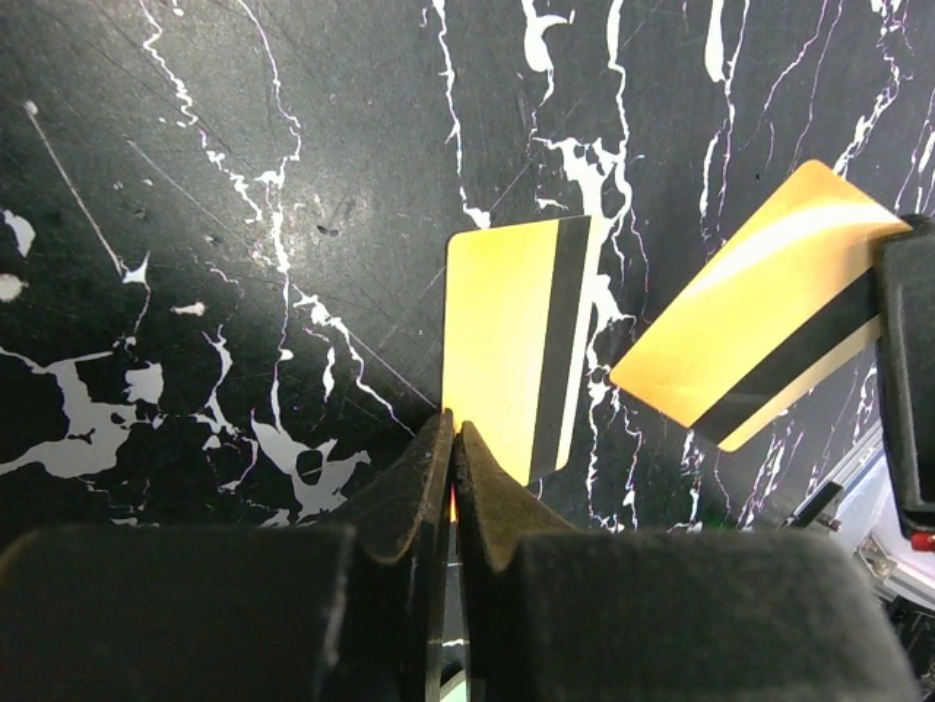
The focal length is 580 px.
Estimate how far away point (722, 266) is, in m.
0.16
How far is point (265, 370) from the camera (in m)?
0.11
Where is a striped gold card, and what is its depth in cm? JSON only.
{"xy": [777, 310], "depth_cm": 16.7}
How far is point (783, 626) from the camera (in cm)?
3.0
